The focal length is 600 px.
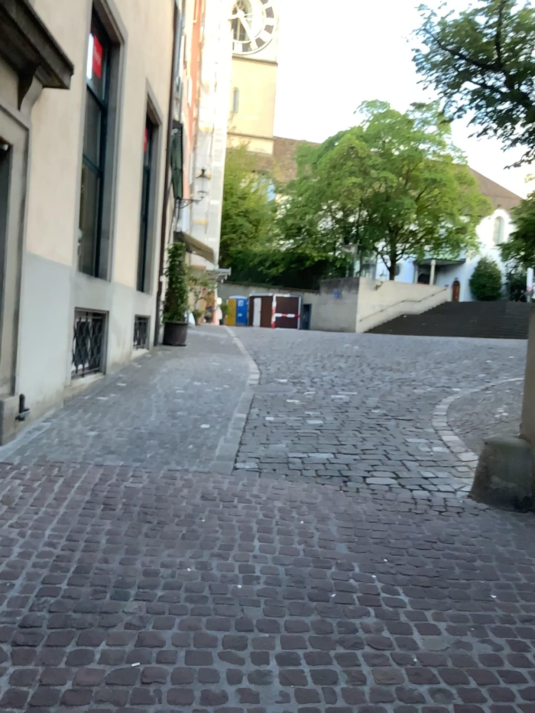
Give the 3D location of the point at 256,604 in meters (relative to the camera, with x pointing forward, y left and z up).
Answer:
(2.64, 0.04, -1.13)

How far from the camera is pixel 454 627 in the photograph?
2.55 metres

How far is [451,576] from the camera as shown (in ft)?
9.89

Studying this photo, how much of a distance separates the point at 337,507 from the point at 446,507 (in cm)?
75

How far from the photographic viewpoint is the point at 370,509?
12.9 ft

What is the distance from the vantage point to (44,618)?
2.43 m

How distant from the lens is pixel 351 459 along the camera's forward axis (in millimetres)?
4867

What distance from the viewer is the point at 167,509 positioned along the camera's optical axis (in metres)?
3.67

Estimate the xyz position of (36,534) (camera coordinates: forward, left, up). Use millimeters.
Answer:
(3195, 1235, -998)

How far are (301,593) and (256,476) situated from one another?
176 cm

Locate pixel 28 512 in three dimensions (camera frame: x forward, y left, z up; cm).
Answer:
(348, 139, -96)

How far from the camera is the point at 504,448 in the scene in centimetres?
402

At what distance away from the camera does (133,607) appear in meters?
2.55

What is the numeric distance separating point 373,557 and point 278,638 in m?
0.96

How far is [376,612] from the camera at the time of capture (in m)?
2.63

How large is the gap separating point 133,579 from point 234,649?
70 cm
